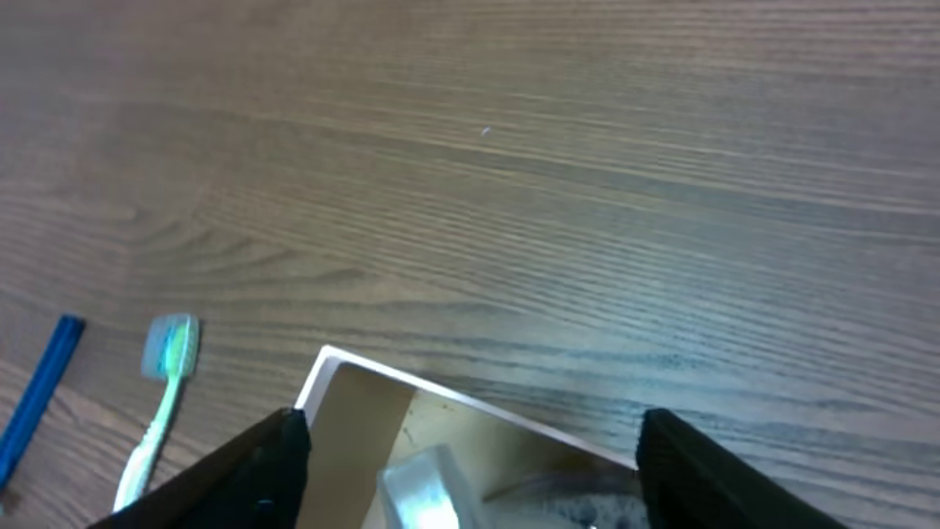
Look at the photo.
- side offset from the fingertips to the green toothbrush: left: 7 inches
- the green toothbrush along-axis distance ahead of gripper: 6 inches
